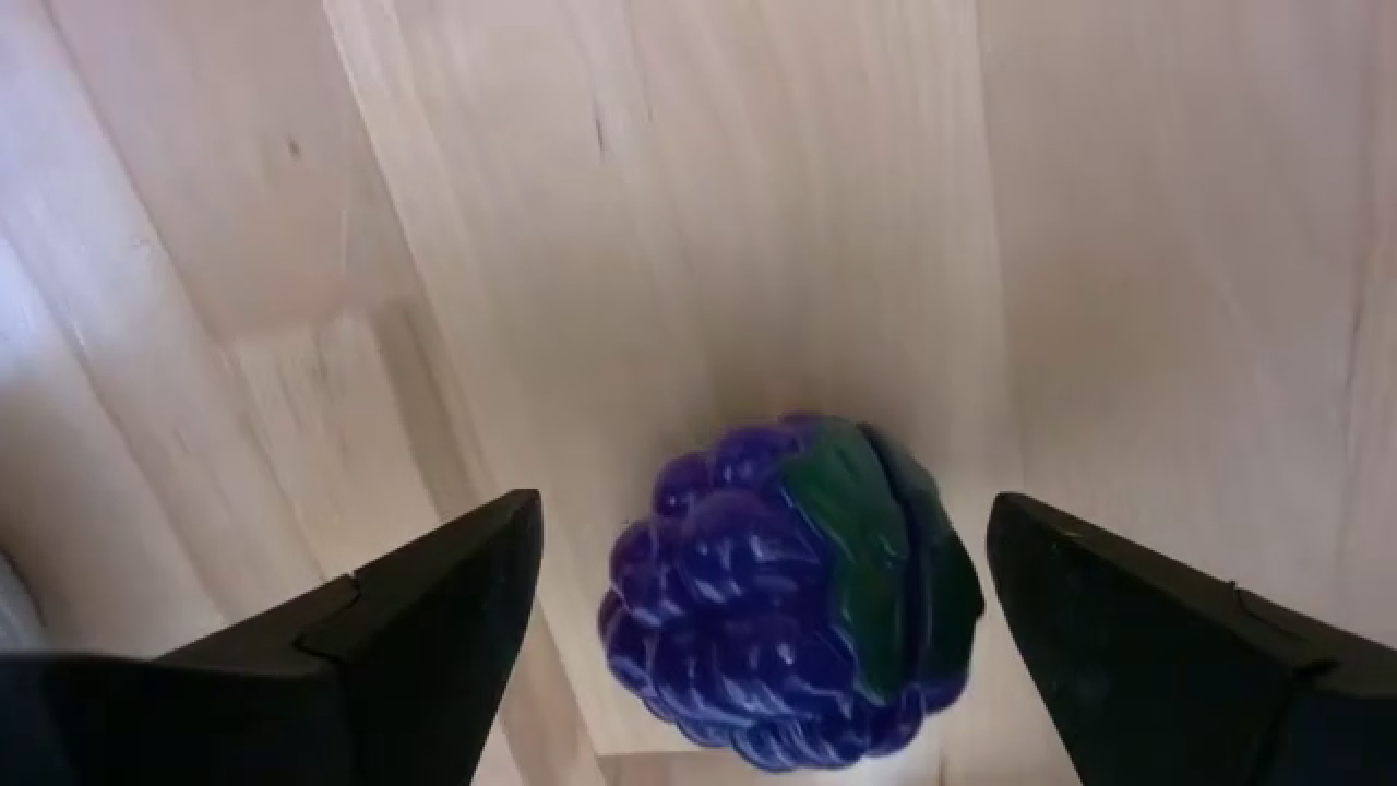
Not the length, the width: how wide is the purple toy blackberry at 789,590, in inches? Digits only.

1.8

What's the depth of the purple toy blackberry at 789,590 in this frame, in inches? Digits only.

3.2

